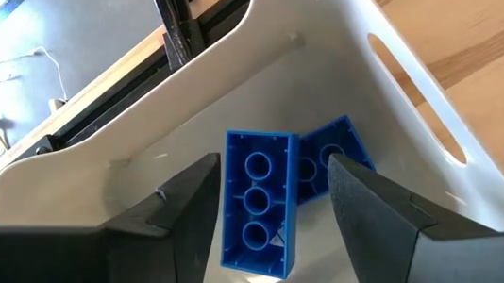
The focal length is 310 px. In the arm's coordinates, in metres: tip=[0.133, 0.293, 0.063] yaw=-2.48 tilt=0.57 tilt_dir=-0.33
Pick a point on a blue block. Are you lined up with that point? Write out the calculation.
Blue block: at (259, 203)
Where the gripper would land: (296, 165)
Gap right in the image ≈ -0.019 m
Gap up in the image ≈ -0.017 m
Image right, in the arm's axes = (cos(yaw), sin(yaw)) = (cos(-2.48), sin(-2.48)) = (-0.789, -0.614)
Image up, in the arm's axes = (-sin(yaw), cos(yaw)) = (0.614, -0.789)
Move = gap right × image right + gap up × image up = -0.019 × (-0.789, -0.614) + (-0.017) × (0.614, -0.789) = (0.005, 0.025) m
New position = tip + move = (0.133, 0.293) + (0.005, 0.025) = (0.138, 0.318) m
Length of the move = √(0.005² + 0.025²) = 0.025 m
Lined up (within 0.02 m)? 0.025 ≥ 0.02, so no
